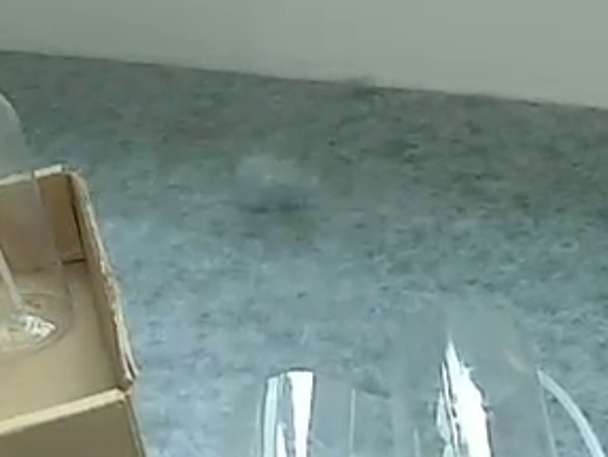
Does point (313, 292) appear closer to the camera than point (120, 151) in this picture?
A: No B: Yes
B
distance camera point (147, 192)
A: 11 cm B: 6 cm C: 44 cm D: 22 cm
C
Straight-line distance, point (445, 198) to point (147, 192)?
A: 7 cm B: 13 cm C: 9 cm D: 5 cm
B
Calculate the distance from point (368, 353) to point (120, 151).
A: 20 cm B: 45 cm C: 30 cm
A
